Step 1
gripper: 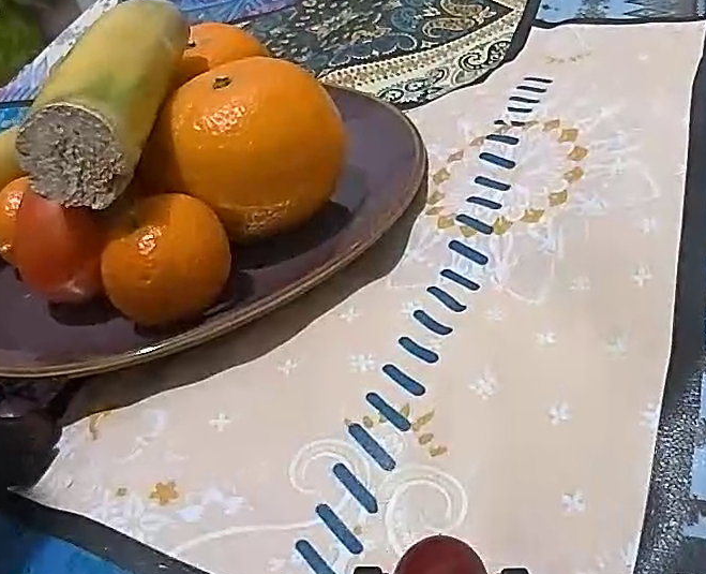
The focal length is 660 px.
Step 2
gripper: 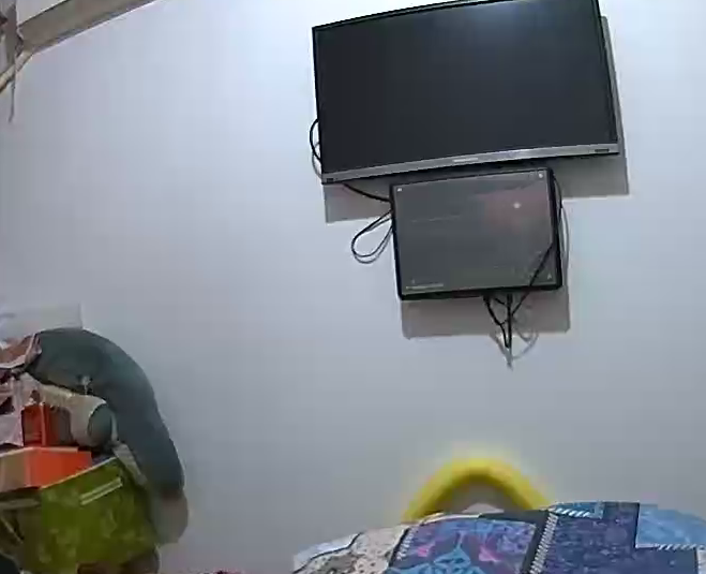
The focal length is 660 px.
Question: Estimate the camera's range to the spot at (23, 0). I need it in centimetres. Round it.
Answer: 197 cm

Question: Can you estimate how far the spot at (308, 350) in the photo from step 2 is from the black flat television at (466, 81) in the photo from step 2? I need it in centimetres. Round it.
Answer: 80 cm

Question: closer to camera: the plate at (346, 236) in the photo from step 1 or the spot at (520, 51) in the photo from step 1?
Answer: the plate at (346, 236) in the photo from step 1

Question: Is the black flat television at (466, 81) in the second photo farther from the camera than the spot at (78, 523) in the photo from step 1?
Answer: yep

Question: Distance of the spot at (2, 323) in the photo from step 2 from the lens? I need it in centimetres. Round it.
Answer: 200 cm

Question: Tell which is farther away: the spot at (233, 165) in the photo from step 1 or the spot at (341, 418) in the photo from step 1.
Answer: the spot at (233, 165) in the photo from step 1

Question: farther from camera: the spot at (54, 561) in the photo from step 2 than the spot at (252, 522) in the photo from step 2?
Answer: nope

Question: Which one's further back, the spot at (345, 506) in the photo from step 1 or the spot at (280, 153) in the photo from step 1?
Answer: the spot at (280, 153) in the photo from step 1

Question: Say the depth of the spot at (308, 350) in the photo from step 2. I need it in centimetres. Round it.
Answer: 176 cm

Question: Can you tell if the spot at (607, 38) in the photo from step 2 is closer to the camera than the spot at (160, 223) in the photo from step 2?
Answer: yep

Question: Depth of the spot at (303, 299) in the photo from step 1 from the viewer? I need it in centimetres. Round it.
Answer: 19 cm

